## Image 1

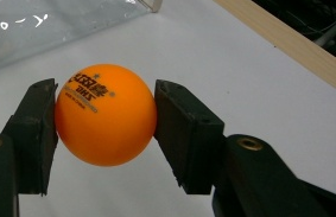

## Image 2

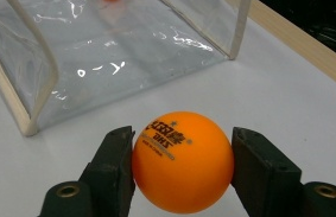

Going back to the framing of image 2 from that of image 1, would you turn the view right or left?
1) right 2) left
2
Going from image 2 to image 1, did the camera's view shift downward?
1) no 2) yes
2
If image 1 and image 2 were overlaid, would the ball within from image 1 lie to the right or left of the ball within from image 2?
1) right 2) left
2
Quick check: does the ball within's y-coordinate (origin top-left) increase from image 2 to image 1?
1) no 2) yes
1
